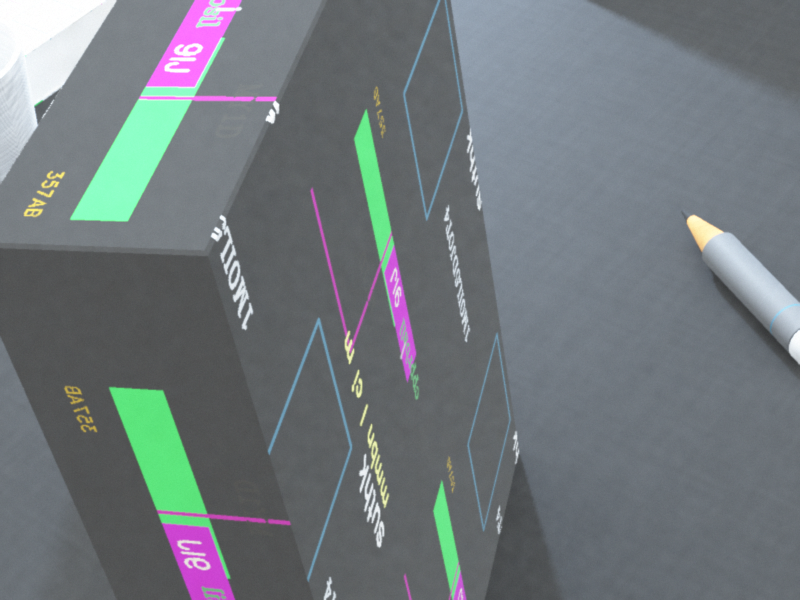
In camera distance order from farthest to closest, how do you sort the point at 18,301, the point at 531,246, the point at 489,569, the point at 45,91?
1. the point at 45,91
2. the point at 531,246
3. the point at 489,569
4. the point at 18,301

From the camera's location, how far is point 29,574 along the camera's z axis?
63.4 cm

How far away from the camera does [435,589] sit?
1.694ft

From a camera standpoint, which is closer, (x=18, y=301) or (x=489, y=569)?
(x=18, y=301)

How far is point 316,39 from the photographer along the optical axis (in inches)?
14.90

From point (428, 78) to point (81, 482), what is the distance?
0.169 meters

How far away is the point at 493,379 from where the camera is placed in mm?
589

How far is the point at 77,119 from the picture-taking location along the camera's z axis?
36.2 centimetres

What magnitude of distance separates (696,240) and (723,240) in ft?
0.059

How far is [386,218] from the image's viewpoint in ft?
1.452

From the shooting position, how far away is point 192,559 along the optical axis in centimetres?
39.5

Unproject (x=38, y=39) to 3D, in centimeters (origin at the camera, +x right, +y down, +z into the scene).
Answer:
(-19.8, -14.3, 87.7)

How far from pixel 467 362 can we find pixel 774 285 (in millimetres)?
181

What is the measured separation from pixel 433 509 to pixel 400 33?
0.154m

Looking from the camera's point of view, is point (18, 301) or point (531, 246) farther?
point (531, 246)

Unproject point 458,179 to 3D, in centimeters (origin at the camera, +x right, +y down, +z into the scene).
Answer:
(1.9, -3.9, 52.2)

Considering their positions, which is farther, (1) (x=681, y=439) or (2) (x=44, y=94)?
(2) (x=44, y=94)

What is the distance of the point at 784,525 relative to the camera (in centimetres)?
59.6

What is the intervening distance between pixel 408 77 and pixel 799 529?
0.814ft

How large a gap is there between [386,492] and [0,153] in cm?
38.9

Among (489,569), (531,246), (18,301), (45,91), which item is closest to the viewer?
(18,301)

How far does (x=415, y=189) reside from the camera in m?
0.471

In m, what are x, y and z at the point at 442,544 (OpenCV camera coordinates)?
(0.014, 0.080, 0.523)
